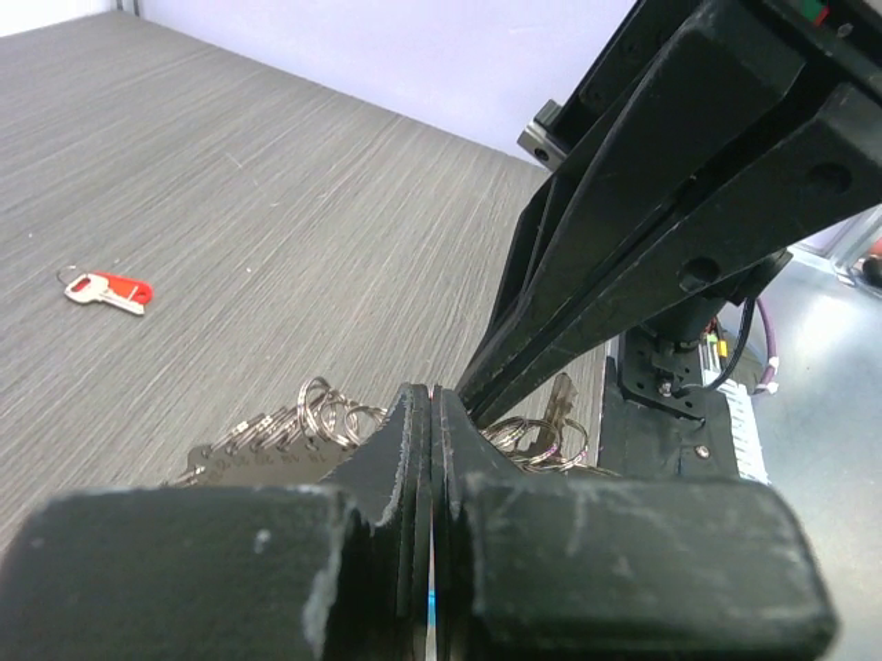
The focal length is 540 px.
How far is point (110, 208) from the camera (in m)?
0.42
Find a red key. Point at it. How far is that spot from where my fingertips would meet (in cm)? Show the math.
Where the fingertips would meet: at (429, 399), depth ~ 14.9 cm
Red key: at (110, 291), depth ~ 36.1 cm
Forward = object depth - fingertip depth = 36.1 - 14.9 = 21.2 cm
Right of the fingertips ~ -22.0 cm
Down from the fingertips ~ -4.7 cm
Total distance = sqrt(forward**2 + right**2 + down**2) = sqrt(21.2**2 + (-22.0)**2 + (-4.7)**2) = 30.9 cm
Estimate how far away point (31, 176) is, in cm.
42.7
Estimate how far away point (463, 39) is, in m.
0.64
